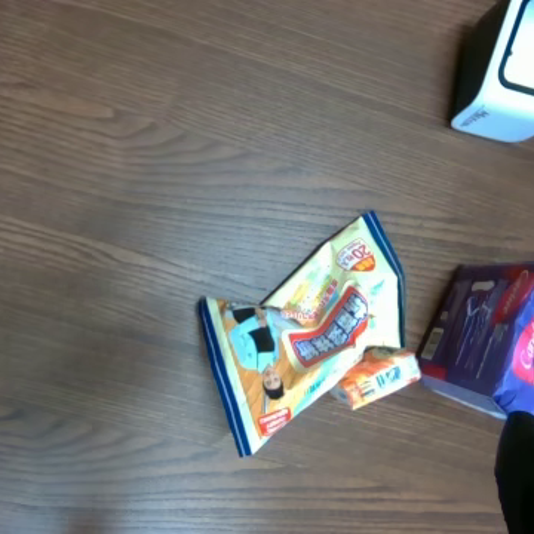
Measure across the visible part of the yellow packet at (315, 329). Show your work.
Actual size: about 19.9 cm
Edges: (217, 382), (404, 283)
Apparent size = sqrt((404 - 217)^2 + (382 - 283)^2) = 212 px
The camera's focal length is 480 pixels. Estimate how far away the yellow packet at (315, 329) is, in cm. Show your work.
Depth = focal length * actual size / apparent size = 480 * 19.9 / 212 = 45.1 cm
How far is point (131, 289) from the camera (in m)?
0.445
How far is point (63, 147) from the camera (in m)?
0.439
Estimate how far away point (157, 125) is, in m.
0.455
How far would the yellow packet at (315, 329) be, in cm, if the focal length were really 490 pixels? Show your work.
Depth = focal length * actual size / apparent size = 490 * 19.9 / 212 = 46.0 cm
